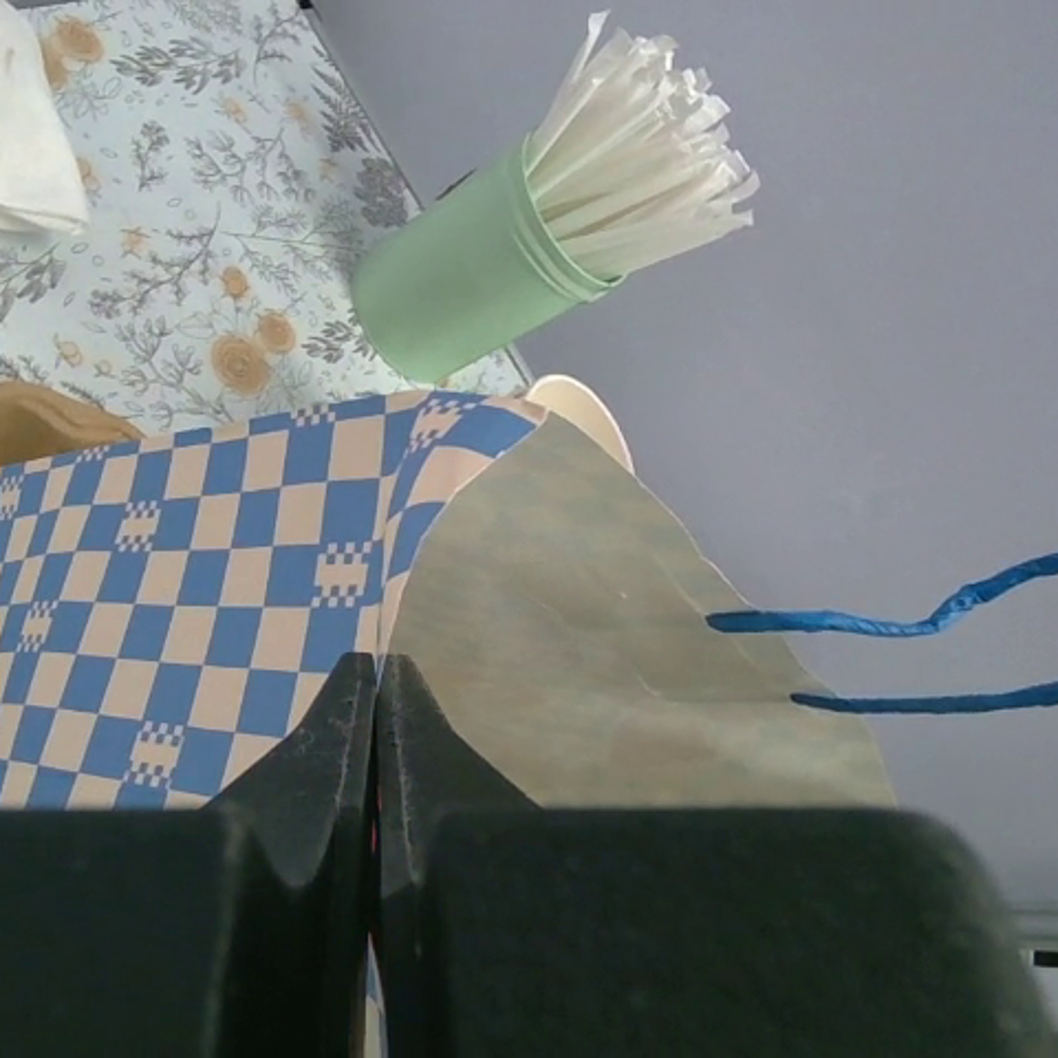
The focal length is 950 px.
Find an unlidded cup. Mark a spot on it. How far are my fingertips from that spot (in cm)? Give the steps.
Where the fingertips would meet: at (380, 658), depth ≈ 14.9 cm
Unlidded cup: at (470, 276), depth ≈ 58.8 cm
Ahead = object depth − fingertip depth = 58.8 − 14.9 = 43.9 cm
Right of the fingertips ≈ 4.9 cm
Down from the fingertips ≈ -18.2 cm
Distance = √(ahead² + right² + down²) = √(43.9² + 4.9² + (-18.2)²) = 47.8 cm
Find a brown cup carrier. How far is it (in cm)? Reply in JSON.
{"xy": [29, 408], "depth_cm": 37.0}
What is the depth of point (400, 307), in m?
0.629
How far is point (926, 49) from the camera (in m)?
0.585
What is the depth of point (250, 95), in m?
0.640
